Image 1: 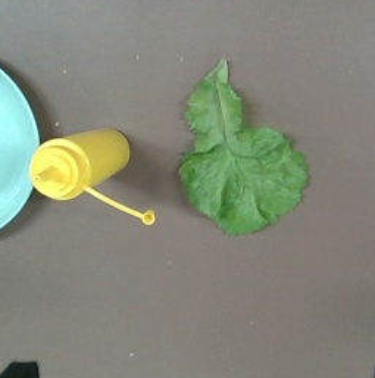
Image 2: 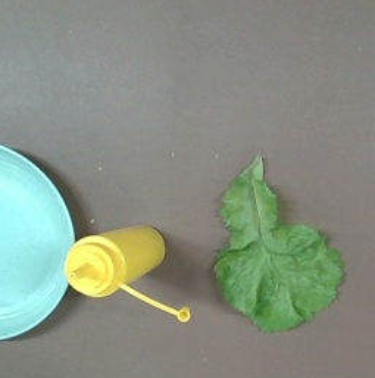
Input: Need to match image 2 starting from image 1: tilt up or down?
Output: up
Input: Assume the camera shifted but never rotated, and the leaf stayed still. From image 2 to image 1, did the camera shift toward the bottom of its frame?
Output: yes
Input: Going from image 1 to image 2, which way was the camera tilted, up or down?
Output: up
